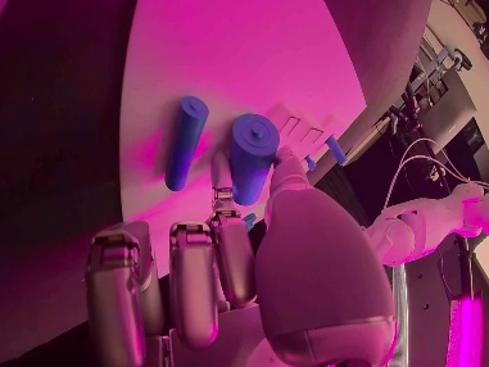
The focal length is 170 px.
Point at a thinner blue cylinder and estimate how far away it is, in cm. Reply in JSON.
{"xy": [185, 144], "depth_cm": 8.0}
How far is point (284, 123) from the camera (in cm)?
13.3
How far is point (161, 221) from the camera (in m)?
0.149
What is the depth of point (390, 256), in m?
0.296
